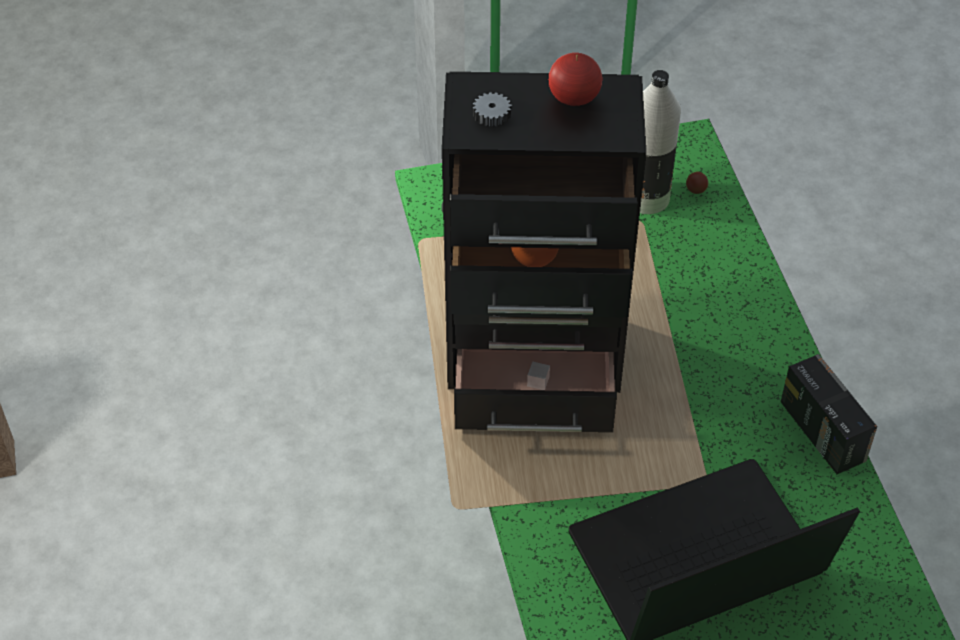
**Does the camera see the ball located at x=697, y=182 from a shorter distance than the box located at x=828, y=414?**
No.

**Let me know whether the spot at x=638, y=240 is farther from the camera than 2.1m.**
Yes.

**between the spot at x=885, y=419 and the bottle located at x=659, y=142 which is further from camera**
The spot at x=885, y=419.

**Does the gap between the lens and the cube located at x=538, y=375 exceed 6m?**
No.

